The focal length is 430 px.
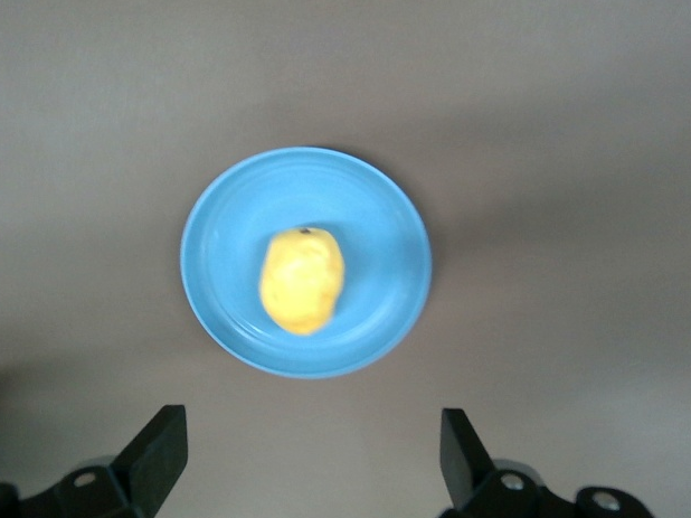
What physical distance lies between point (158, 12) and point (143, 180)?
12.4 centimetres

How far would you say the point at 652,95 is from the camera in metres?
0.335

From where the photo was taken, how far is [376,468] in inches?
17.96

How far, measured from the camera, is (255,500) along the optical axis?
0.468m

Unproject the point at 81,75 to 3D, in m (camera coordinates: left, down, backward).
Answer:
(0.197, -0.137, -0.320)

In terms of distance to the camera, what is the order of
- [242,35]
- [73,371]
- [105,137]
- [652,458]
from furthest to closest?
[652,458]
[73,371]
[105,137]
[242,35]

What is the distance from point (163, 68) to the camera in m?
0.320

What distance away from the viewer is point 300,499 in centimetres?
46.9

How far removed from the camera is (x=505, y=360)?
1.361 feet

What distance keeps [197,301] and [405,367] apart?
0.659 ft

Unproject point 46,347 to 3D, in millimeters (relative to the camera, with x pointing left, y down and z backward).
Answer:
(277, 82, -397)

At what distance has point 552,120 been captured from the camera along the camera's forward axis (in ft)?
1.114

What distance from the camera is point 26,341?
0.394 meters

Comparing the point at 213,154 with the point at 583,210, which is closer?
the point at 213,154

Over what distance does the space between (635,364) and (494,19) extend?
346 millimetres

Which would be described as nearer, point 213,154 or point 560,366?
point 213,154

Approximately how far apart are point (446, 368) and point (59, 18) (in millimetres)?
424

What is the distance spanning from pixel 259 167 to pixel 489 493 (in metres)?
0.286

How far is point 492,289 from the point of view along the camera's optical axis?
389mm

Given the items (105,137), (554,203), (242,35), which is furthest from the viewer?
(554,203)

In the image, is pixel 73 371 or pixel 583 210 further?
pixel 73 371

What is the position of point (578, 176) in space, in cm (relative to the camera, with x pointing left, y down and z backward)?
(-19.3, -6.8, -35.5)

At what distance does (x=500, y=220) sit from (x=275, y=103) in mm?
207
